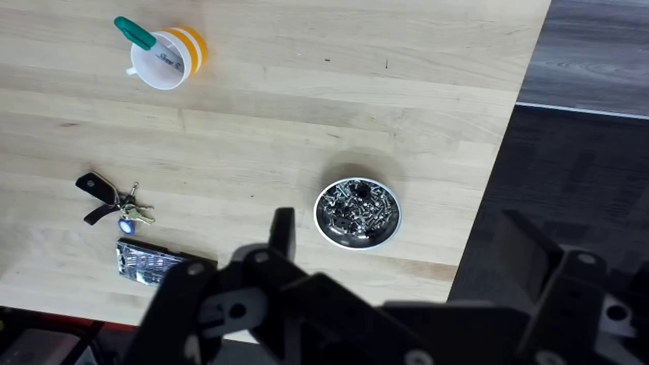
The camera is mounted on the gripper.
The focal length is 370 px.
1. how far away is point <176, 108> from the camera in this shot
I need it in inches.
Its depth is about 23.9 in.
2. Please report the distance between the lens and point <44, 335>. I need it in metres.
I'd say 2.360 m.
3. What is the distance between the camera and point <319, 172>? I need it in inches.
About 25.2 in from the camera.
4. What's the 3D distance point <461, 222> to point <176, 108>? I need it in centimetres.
About 52.4 cm apart.
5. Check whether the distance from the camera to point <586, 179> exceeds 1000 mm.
Yes.
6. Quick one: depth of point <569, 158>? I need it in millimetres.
Approximately 1531 mm.
